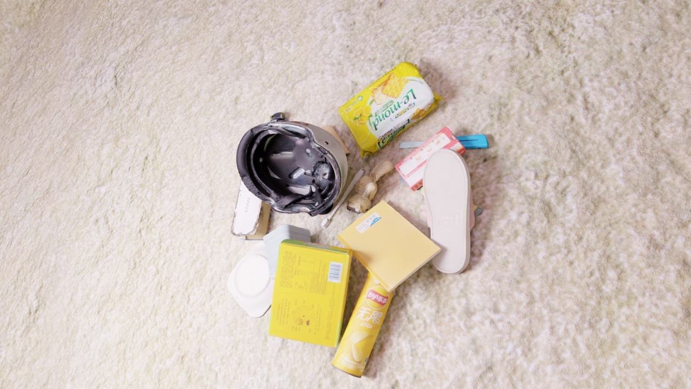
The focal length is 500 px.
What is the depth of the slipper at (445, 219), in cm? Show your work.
Edges: (442, 148), (457, 273)
Real size across the line of sight ~ 27.3 cm
Size in pixels = sqrt((457 - 442)**2 + (273 - 148)**2) = 126 px
Distance from the camera = focal length * real size / size in pixels = 500 * 27.3 / 126 = 108.3 cm
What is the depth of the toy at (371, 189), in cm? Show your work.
Edges: (384, 160), (353, 212)
Real size across the line of sight ~ 14.7 cm
Size in pixels = sqrt((384 - 353)**2 + (212 - 160)**2) = 61 px
Distance from the camera = focal length * real size / size in pixels = 500 * 14.7 / 61 = 120.5 cm
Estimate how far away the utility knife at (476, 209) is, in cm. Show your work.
Edges: (400, 179), (482, 213)
Real size across the line of sight ~ 20.2 cm
Size in pixels = sqrt((482 - 400)**2 + (213 - 179)**2) = 89 px
Distance from the camera = focal length * real size / size in pixels = 500 * 20.2 / 89 = 113.5 cm
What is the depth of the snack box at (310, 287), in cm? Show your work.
Edges: (316, 244), (301, 341)
Real size across the line of sight ~ 21.6 cm
Size in pixels = sqrt((316 - 301)**2 + (341 - 244)**2) = 98 px
Distance from the camera = focal length * real size / size in pixels = 500 * 21.6 / 98 = 110.2 cm
